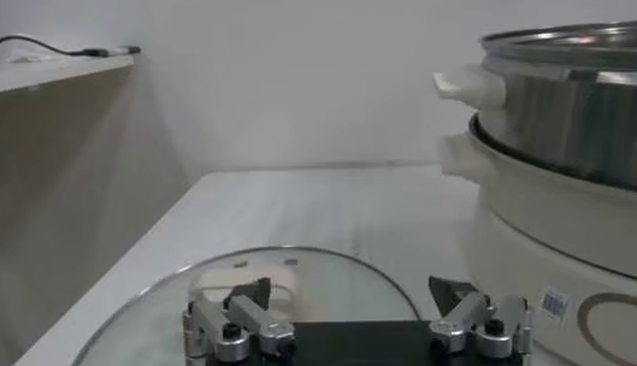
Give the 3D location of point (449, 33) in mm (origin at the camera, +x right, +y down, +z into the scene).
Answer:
(198, -226, 594)

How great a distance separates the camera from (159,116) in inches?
27.78

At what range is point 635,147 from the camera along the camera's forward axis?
0.199 m

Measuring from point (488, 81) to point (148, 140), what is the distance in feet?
2.033

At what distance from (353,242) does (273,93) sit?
0.319 meters

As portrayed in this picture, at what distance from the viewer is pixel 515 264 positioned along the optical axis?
0.291m

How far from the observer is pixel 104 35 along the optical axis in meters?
0.665

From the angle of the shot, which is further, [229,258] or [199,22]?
[199,22]

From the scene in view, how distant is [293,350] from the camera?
0.151 meters

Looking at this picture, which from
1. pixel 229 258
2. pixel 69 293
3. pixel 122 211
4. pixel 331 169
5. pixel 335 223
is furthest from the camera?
pixel 69 293

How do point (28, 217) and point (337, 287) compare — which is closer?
point (337, 287)

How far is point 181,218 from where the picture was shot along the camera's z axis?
55.8 centimetres

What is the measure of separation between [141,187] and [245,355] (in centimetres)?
69.0

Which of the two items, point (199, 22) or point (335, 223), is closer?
point (335, 223)

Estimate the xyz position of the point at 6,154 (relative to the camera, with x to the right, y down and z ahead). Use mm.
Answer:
(-601, -54, 774)

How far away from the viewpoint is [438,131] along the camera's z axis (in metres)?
0.652

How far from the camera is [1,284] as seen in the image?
35.79 inches

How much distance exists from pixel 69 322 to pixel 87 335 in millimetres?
35

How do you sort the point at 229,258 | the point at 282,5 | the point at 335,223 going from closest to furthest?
1. the point at 229,258
2. the point at 335,223
3. the point at 282,5

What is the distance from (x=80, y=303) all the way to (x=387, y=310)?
1.011 feet

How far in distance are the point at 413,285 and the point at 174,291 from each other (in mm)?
240

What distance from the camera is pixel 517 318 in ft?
0.515

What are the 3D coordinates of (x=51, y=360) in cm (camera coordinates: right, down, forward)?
(-22.5, 14.9, 33.3)
